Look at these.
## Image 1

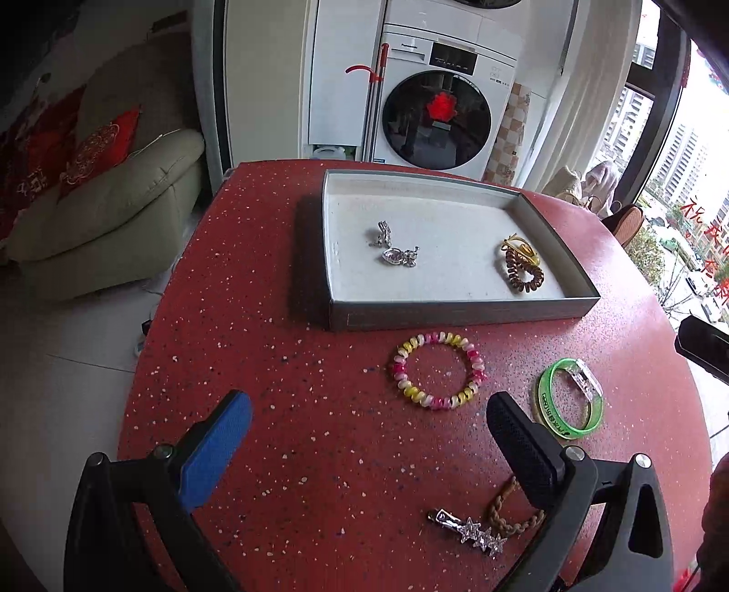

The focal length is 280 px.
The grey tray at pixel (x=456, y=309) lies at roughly 20.9 centimetres from the camera.
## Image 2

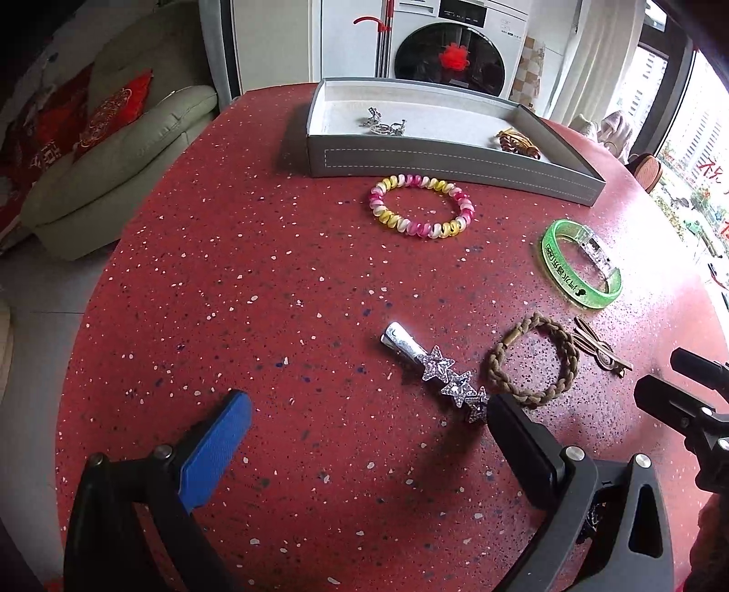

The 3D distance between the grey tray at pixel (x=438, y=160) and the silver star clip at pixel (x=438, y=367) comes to 15.6 centimetres.
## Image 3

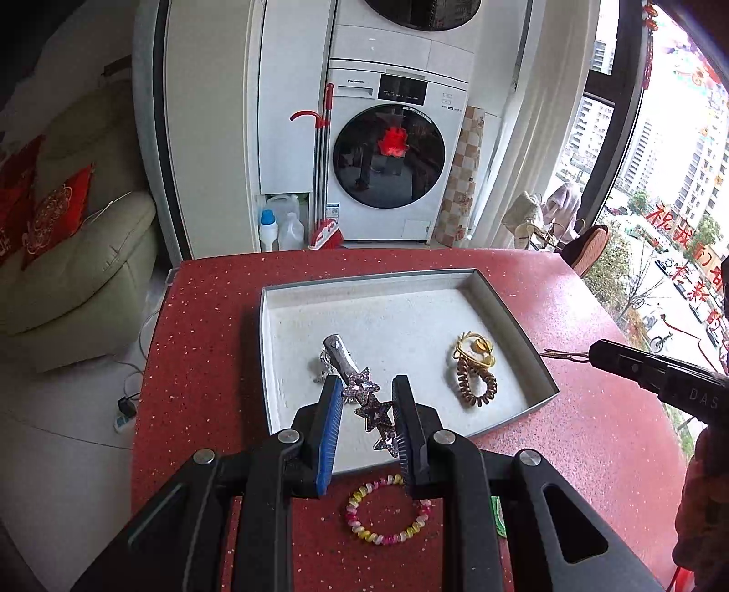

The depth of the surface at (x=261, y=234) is 107.8 centimetres.
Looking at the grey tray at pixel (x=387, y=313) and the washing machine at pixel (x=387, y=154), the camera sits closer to the grey tray.
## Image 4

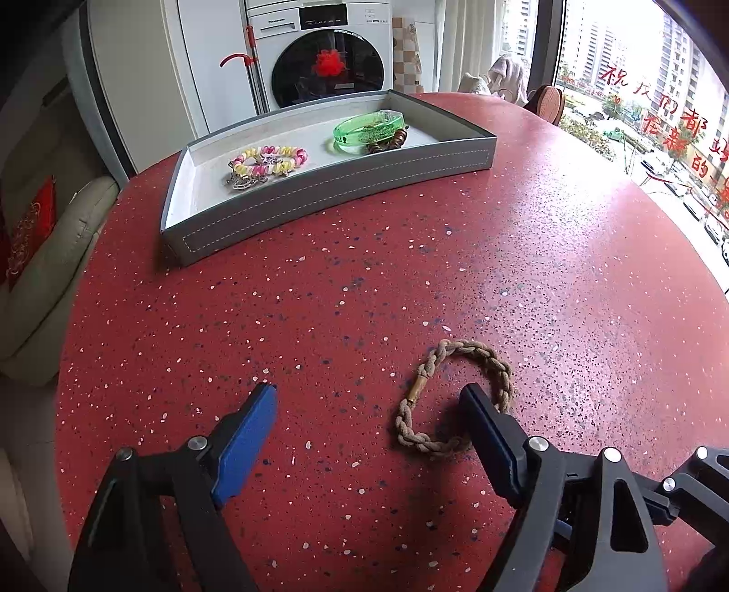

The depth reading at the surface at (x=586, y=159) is 28.1 centimetres.
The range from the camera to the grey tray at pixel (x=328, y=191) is 18.9 centimetres.
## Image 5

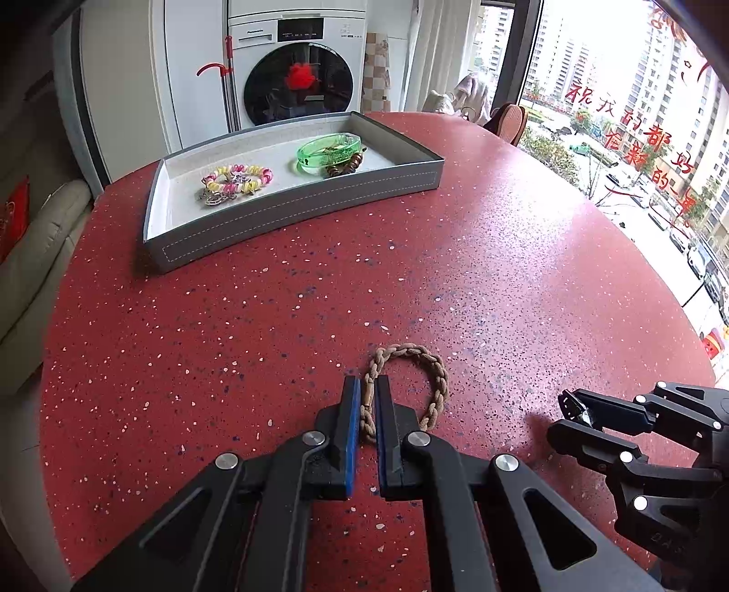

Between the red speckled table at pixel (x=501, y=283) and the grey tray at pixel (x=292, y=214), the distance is 18.2 centimetres.
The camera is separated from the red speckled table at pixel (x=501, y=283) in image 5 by 20.9 centimetres.
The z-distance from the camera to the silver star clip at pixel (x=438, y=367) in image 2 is 12.1 centimetres.
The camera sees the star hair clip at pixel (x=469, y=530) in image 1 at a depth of 12.7 centimetres.
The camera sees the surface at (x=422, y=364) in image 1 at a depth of 20.7 centimetres.
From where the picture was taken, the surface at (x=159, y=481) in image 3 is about 17.2 centimetres away.
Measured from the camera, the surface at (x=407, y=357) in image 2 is 12.6 centimetres away.
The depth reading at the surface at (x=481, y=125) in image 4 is 31.6 centimetres.
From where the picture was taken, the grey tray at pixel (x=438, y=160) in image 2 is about 18.6 centimetres away.
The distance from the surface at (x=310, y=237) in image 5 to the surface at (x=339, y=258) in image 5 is 3.5 centimetres.
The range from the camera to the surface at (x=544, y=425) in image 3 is 26.0 centimetres.
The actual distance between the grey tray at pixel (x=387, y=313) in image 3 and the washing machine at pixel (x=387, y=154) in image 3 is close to 98.7 centimetres.
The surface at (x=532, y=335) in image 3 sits 35.5 centimetres from the camera.
